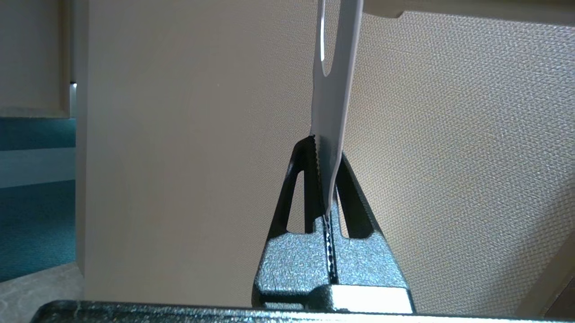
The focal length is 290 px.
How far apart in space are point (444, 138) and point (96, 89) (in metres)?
0.659

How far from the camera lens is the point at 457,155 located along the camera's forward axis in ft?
0.431

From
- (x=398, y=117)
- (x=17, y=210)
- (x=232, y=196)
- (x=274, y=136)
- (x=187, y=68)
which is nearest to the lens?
(x=398, y=117)

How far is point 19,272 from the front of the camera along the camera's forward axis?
107.4cm

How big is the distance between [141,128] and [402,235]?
1.261 feet

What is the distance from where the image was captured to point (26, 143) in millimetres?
1945

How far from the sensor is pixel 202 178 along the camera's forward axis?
0.954 feet

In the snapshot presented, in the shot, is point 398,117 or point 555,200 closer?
point 555,200

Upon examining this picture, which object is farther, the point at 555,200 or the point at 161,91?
the point at 161,91

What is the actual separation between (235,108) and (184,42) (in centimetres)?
11.8

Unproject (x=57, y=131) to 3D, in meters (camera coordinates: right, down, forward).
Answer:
(-1.760, -0.248, 2.170)

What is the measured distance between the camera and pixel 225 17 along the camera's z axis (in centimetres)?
24.8

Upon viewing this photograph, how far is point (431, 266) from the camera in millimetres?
141

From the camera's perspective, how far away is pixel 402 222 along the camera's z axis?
0.491ft

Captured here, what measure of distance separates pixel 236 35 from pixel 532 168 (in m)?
0.215

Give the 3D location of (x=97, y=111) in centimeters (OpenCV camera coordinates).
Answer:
(-39.8, -10.9, 59.3)

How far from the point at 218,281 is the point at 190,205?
8.6 cm

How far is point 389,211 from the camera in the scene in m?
0.154

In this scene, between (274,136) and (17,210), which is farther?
(17,210)

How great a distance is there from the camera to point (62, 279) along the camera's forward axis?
1.044 meters

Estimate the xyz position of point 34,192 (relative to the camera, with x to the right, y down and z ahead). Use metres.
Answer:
(-1.331, 0.147, 1.497)

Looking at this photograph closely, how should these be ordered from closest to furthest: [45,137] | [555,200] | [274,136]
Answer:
[555,200] → [274,136] → [45,137]

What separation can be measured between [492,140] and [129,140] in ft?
1.556
